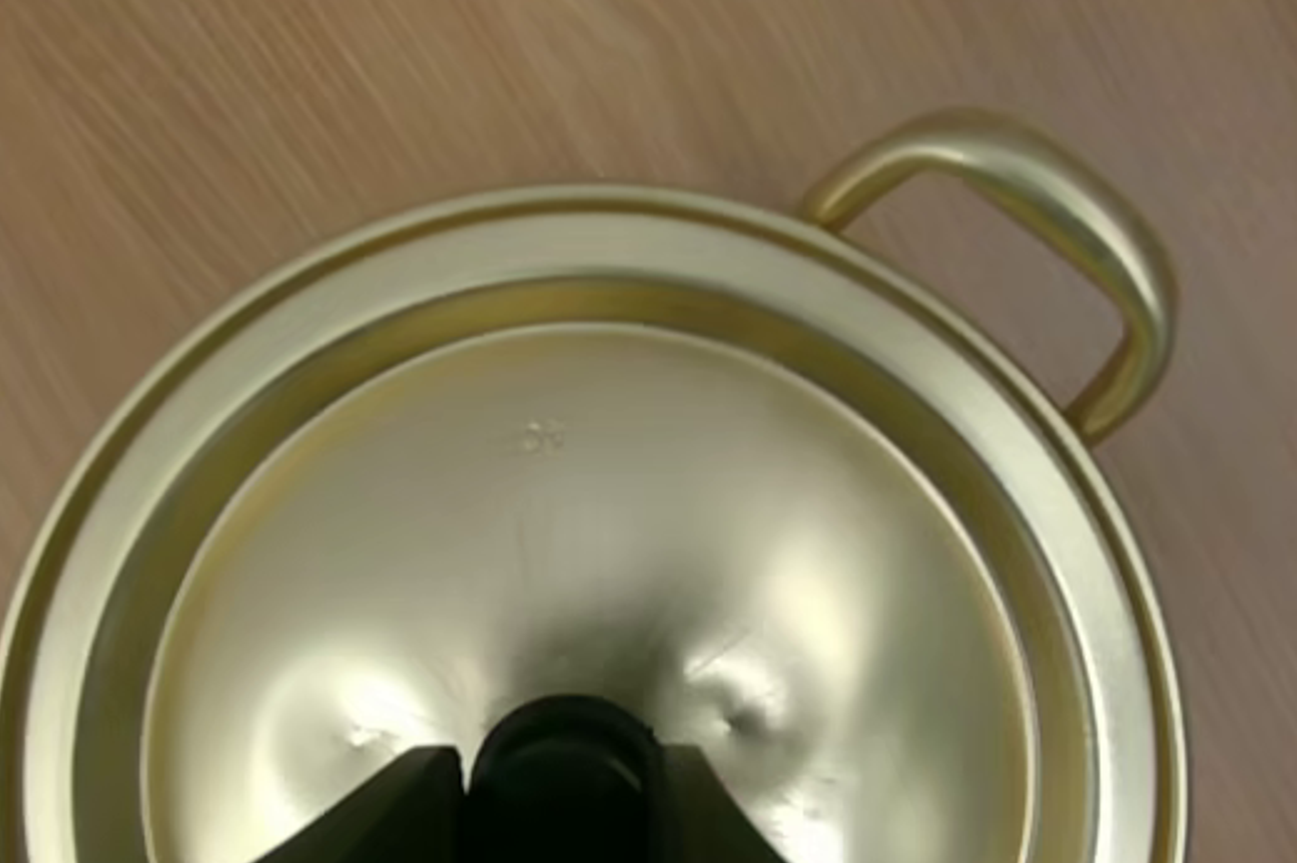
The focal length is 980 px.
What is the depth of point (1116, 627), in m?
0.137
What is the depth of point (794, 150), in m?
0.206
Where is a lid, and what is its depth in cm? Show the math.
Location: (634, 447)
Opposite edges: (61, 500), (1153, 604)
Size in pixels = √((1153 - 61)² + (604 - 500)²) = 1097 px
True size ≈ 15.8 cm
Depth = focal length · true size / size in pixels = 980 · 15.8 / 1097 = 14.1 cm
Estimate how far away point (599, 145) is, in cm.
20.4
